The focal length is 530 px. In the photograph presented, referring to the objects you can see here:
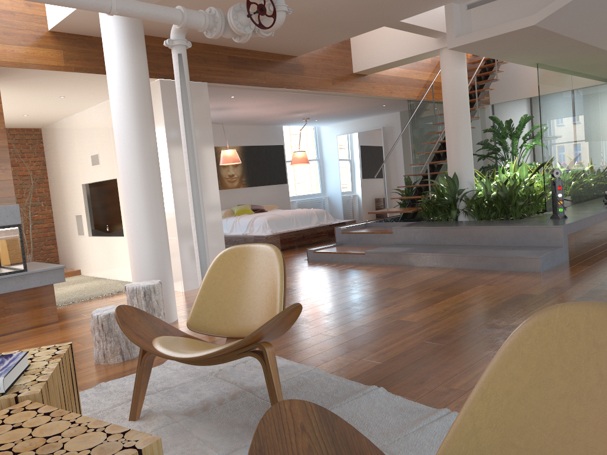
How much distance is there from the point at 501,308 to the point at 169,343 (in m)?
2.50

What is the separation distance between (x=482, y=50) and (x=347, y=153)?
649 cm

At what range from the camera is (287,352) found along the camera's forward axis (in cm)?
329

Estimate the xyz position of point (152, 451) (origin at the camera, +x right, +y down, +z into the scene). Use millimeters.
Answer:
(-324, 480, 1128)

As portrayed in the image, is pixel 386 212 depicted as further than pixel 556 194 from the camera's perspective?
Yes

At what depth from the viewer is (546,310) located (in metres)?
1.16

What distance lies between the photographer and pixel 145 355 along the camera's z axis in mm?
2468

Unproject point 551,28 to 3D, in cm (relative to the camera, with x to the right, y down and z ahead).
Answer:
(236, -189, 500)

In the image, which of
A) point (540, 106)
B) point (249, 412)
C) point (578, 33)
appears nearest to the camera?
point (249, 412)

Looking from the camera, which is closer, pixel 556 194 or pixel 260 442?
pixel 260 442

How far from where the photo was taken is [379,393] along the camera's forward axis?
2510mm

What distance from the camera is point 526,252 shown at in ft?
17.1

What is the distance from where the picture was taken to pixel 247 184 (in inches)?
427

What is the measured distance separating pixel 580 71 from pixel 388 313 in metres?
5.77

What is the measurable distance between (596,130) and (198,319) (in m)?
7.70

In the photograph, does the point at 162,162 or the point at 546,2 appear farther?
the point at 162,162

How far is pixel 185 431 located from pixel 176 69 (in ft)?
8.38

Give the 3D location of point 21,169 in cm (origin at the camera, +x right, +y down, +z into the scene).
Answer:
(-422, -87, 787)

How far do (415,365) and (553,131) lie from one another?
530 cm

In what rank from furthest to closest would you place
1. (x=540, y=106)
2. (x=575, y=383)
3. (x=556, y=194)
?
(x=540, y=106) → (x=556, y=194) → (x=575, y=383)

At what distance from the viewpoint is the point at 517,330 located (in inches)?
46.6

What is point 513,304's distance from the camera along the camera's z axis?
12.8 feet

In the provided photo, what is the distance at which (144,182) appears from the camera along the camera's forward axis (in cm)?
420
